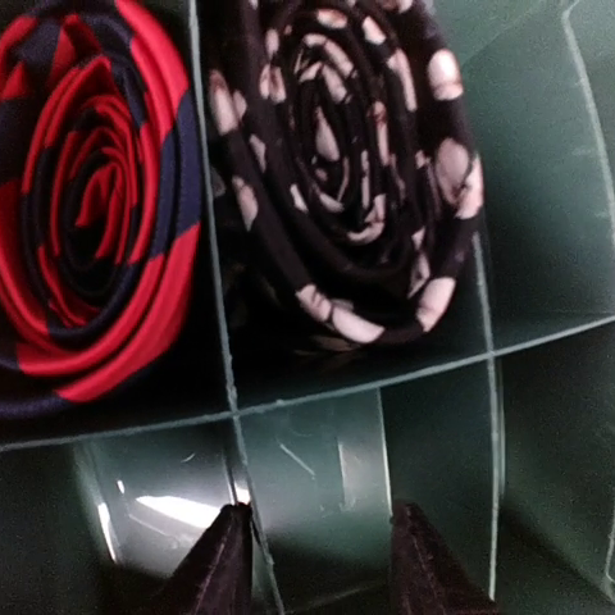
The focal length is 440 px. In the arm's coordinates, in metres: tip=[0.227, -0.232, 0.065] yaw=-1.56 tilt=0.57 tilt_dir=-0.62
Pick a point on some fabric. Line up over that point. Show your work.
Fabric: pixel (58, 185)
Where the gripper would land: (263, 447)
Error right in the image ≈ -0.060 m
Error up in the image ≈ 0.080 m
Image right, in the arm's axes = (cos(yaw), sin(yaw)) = (cos(-1.56), sin(-1.56)) = (0.011, -1.000)
Image up, in the arm's axes = (-sin(yaw), cos(yaw)) = (1.000, 0.011)
Move = error right * image right + error up * image up = -0.060 * (0.011, -1.000) + 0.080 * (1.000, 0.011) = (0.079, 0.061) m
New position = tip + move = (0.227, -0.232) + (0.079, 0.061) = (0.306, -0.171) m
Distance to move = sqrt(0.079^2 + 0.061^2) = 0.100 m
Lined up before moving (within 0.02 m)? 0.100 >= 0.02, so no
